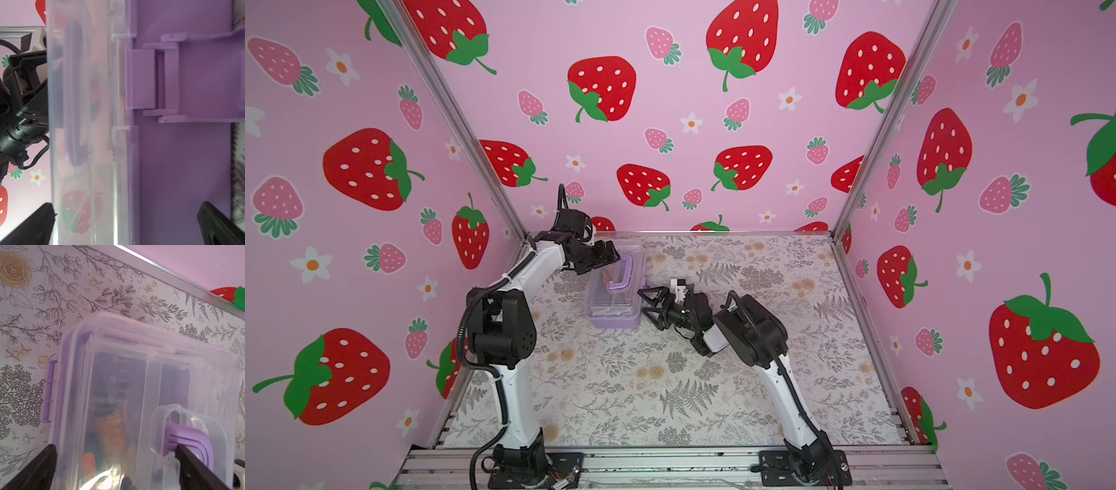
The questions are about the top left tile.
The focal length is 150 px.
Question: How far off is the purple latch located at (208, 82) from the hand's fingertips? Round it.
Answer: around 4 inches

